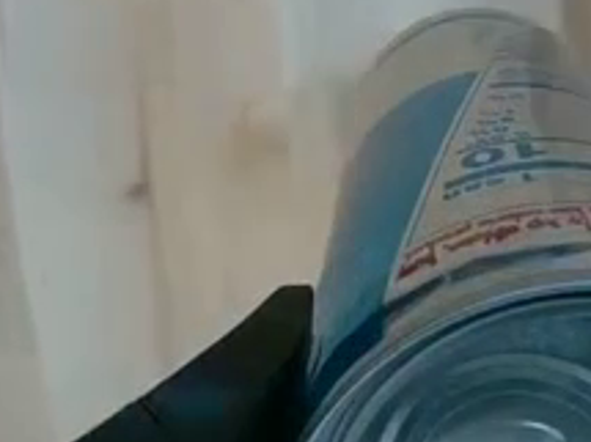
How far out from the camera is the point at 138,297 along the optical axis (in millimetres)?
305

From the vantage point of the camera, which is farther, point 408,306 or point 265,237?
point 265,237

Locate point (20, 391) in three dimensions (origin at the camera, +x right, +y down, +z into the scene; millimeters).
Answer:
(-88, 56, 322)

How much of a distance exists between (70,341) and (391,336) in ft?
0.85

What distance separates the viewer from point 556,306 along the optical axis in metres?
0.07

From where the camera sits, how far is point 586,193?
0.08 metres

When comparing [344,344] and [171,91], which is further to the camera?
[171,91]

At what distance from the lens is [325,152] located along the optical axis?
28.1 cm

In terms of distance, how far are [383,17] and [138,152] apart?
0.09 metres

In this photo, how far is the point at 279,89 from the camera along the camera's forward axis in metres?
0.28

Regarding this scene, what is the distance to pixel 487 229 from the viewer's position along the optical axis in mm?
78

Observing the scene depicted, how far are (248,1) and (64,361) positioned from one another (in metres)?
0.13

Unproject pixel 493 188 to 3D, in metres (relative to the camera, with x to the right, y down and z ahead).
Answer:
(0.019, -0.003, 0.087)

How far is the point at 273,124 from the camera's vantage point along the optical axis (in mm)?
283

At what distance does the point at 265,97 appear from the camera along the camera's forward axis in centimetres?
28.1

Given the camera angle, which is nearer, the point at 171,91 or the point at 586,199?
the point at 586,199

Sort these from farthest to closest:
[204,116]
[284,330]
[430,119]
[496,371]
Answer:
[204,116] → [430,119] → [284,330] → [496,371]

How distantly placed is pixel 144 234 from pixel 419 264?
23.0 cm

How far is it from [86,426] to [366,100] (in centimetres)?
15.7

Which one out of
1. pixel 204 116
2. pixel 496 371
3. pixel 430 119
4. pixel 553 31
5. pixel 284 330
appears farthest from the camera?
pixel 204 116

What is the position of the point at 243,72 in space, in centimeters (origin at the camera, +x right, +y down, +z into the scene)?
(-1.5, -4.6, 28.1)

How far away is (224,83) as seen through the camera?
28.3cm
